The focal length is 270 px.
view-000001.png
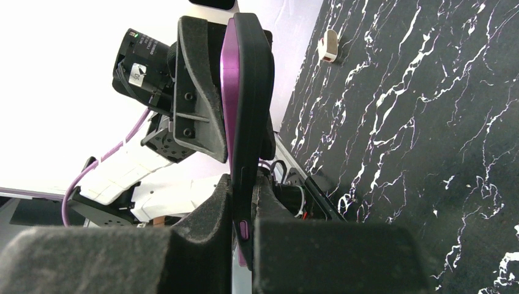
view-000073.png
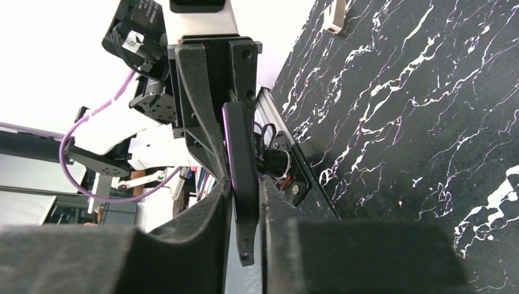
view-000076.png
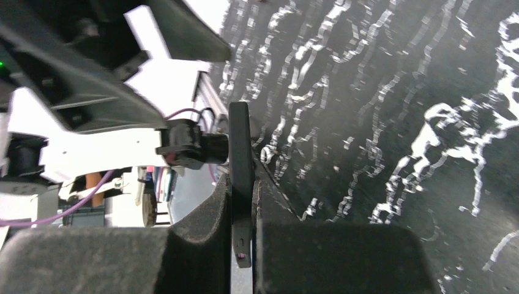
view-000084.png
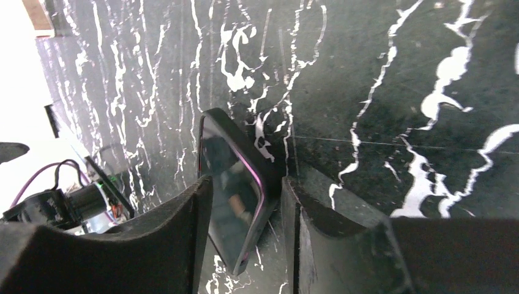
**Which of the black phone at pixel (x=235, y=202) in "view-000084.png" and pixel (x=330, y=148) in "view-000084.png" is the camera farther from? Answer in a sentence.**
From the camera's viewpoint, the farther of the black phone at pixel (x=235, y=202) in "view-000084.png" and pixel (x=330, y=148) in "view-000084.png" is the black phone at pixel (x=235, y=202) in "view-000084.png".

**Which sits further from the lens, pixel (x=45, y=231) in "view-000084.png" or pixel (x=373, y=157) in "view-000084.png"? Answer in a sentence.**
Depth comparison of pixel (x=373, y=157) in "view-000084.png" and pixel (x=45, y=231) in "view-000084.png": the farther is pixel (x=373, y=157) in "view-000084.png".

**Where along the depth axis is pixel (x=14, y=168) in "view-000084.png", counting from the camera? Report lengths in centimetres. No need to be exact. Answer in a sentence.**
The camera depth at pixel (x=14, y=168) in "view-000084.png" is 66 centimetres.

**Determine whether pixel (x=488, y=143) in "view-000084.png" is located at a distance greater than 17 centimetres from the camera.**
No

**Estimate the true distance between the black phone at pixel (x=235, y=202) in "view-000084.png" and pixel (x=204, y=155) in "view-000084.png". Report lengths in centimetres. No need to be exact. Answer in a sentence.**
In the real scene, the black phone at pixel (x=235, y=202) in "view-000084.png" and pixel (x=204, y=155) in "view-000084.png" are separated by 4 centimetres, point to point.

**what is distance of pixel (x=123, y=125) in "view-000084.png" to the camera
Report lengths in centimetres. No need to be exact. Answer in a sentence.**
Along the camera's viewing axis, pixel (x=123, y=125) in "view-000084.png" is 35 centimetres out.

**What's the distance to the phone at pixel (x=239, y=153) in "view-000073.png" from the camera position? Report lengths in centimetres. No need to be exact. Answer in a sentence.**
The z-distance from the camera to the phone at pixel (x=239, y=153) in "view-000073.png" is 13 centimetres.

